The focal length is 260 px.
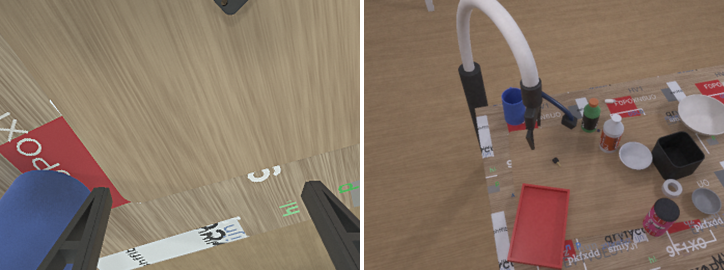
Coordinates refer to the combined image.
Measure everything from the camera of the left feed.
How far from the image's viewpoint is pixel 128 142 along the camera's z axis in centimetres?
21.7

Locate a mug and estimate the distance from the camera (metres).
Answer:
(8, 247), 0.179 metres

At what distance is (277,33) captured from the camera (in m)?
0.16

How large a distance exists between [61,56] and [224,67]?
0.363ft

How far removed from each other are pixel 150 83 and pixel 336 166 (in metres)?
0.18

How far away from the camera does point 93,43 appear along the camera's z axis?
0.554ft

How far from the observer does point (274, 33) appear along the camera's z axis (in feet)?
0.54

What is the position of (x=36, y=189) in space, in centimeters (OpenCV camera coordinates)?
(-11.7, 4.4, 21.8)

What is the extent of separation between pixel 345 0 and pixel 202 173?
16.3 cm

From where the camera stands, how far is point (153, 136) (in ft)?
0.70

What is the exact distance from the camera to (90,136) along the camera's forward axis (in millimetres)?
213

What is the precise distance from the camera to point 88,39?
0.549ft

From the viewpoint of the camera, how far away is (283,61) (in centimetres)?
17.5

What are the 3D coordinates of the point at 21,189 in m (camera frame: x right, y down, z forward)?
(-0.129, 0.044, 0.219)
